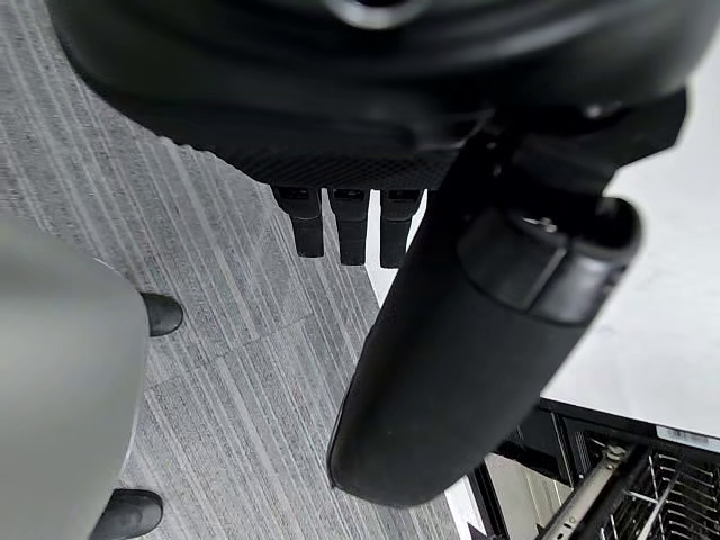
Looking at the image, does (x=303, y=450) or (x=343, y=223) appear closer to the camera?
(x=343, y=223)

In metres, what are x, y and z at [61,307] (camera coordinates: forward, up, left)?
(0.157, -0.010, 0.148)

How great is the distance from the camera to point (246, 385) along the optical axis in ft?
1.97

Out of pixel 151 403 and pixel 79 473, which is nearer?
pixel 79 473

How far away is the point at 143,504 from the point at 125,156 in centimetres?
52.9

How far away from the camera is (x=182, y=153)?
561mm

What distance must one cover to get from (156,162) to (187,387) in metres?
0.37

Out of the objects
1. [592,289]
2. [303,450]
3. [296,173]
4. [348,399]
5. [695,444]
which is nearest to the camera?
[592,289]

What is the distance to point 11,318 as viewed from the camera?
136mm

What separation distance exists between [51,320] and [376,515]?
0.76 metres

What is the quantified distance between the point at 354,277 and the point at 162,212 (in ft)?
1.20

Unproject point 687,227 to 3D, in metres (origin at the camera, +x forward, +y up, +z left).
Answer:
(0.294, 0.052, -0.274)

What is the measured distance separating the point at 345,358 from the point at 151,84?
68.8 cm

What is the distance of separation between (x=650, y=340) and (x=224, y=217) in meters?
0.63

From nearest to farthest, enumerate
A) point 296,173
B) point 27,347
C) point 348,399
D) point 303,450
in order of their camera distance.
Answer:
point 348,399
point 296,173
point 27,347
point 303,450

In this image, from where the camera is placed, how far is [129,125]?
1.706ft

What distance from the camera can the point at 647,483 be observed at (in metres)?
0.39

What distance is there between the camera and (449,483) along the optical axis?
64 mm

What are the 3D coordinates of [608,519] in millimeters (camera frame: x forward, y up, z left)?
(353, -246, -246)

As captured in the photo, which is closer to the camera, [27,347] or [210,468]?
[27,347]

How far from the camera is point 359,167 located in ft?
0.26

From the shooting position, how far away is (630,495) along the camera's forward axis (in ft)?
1.22

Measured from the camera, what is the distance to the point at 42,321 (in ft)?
0.48
